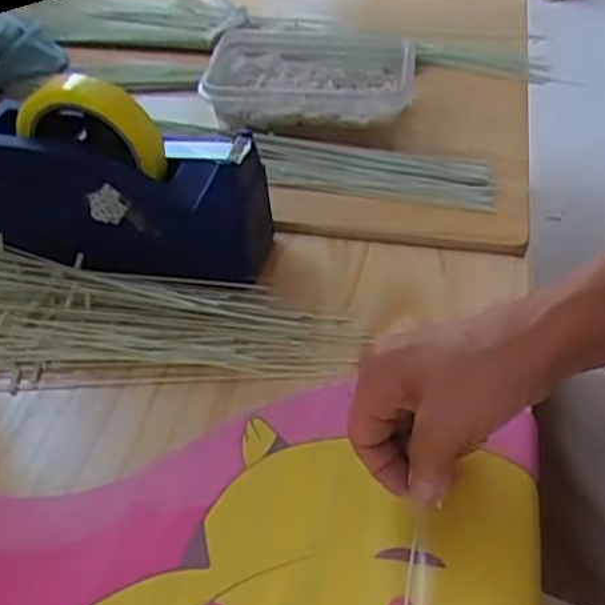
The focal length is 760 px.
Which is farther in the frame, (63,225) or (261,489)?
(63,225)

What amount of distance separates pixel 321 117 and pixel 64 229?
240mm

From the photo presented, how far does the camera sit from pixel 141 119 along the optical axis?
1.629ft

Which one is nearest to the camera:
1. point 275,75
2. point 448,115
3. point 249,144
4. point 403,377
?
point 403,377

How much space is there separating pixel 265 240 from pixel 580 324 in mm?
266

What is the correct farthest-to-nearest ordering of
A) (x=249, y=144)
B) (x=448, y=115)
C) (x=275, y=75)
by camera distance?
(x=448, y=115), (x=275, y=75), (x=249, y=144)

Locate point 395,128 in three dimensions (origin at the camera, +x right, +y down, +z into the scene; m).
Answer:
(0.079, -0.149, 0.655)

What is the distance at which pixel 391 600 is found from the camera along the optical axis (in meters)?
0.373

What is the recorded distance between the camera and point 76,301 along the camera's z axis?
0.522 m

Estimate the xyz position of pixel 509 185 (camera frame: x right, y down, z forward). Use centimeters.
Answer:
(16.5, -9.3, 60.5)

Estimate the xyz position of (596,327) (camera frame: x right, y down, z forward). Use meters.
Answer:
(0.131, 0.011, 0.336)

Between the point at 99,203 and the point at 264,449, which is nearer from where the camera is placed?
the point at 264,449

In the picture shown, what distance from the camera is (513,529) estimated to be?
40.0 centimetres

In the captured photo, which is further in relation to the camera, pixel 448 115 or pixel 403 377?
pixel 448 115

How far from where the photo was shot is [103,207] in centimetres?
51.2

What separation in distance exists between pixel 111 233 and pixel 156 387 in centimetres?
11.4

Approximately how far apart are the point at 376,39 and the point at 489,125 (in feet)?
0.531

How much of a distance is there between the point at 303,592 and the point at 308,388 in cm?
13.9

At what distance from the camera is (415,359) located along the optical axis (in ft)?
1.162

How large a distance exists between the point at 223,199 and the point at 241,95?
0.181 meters

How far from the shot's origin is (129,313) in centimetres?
50.6

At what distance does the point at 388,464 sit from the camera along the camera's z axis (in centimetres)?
39.0

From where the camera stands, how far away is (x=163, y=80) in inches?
31.27
